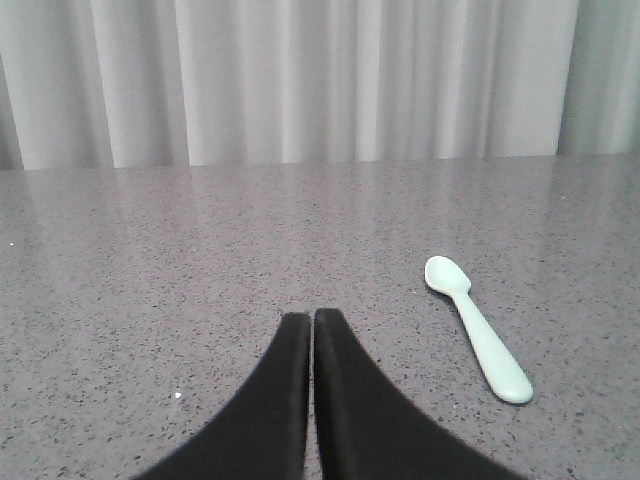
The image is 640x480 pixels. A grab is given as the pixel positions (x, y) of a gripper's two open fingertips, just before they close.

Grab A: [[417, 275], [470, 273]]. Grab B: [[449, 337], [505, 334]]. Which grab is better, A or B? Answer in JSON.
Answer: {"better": "B", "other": "off_balance"}

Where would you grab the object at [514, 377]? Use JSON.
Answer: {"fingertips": [[442, 323], [493, 320]]}

